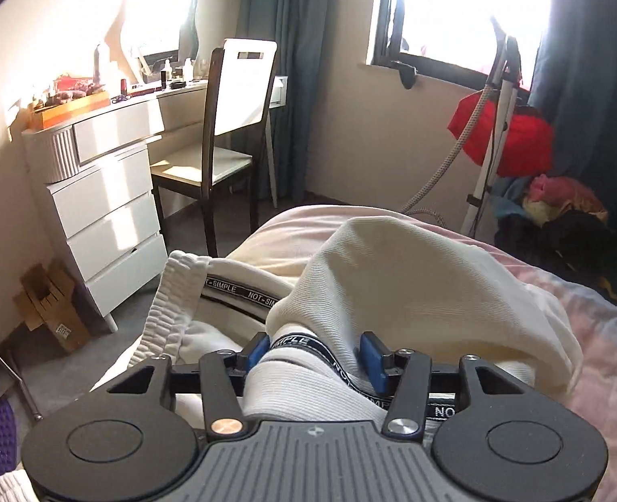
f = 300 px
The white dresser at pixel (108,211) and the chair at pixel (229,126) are 0.527 metres apart.
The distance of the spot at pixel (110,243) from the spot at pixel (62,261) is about 0.284 metres.
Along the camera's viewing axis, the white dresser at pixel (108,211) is 0.782 metres out.
